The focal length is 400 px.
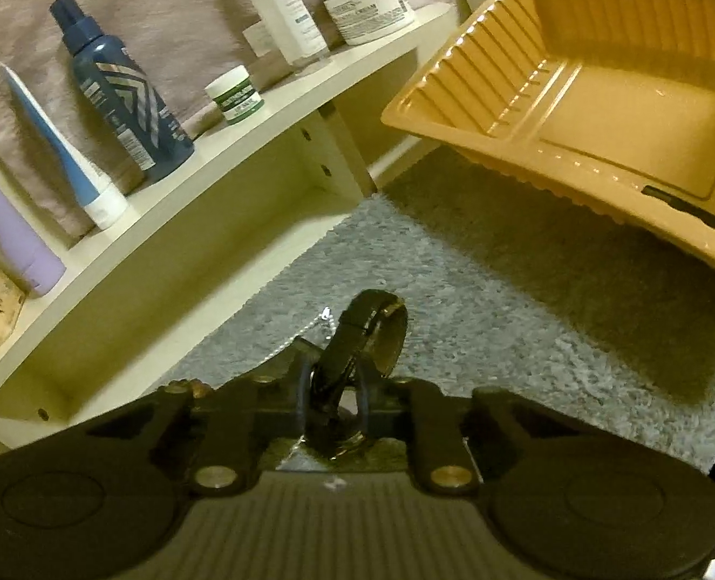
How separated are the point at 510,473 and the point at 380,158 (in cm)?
30.2

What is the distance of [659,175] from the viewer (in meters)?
0.17

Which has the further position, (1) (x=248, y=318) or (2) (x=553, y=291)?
(1) (x=248, y=318)

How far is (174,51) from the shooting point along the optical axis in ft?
0.73

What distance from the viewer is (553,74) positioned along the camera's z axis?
0.25 metres

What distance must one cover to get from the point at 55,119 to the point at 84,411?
227 millimetres

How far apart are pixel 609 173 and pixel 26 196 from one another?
1.229ft

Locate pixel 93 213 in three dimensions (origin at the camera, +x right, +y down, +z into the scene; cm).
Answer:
(-16.6, -4.6, 21.2)

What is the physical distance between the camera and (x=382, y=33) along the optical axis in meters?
0.25

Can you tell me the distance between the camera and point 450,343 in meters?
0.17

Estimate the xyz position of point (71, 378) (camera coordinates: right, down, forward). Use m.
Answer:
(-0.254, 0.084, 0.290)

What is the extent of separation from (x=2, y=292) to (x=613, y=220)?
0.38 metres

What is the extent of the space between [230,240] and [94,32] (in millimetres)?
198

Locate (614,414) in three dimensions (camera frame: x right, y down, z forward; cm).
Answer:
(9.3, 4.6, 11.9)

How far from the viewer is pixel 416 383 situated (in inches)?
4.06

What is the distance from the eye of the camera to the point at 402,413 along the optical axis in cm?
9.3

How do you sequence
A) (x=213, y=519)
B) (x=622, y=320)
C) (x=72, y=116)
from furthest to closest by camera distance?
1. (x=72, y=116)
2. (x=622, y=320)
3. (x=213, y=519)

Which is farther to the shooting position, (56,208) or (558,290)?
(56,208)

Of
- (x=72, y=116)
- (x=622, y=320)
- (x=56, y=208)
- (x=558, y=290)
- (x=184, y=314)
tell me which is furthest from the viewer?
(x=184, y=314)

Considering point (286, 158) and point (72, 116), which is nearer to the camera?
point (72, 116)

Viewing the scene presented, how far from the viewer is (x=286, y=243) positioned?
299 mm

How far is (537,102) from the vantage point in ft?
0.83

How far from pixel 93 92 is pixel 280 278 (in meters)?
0.17
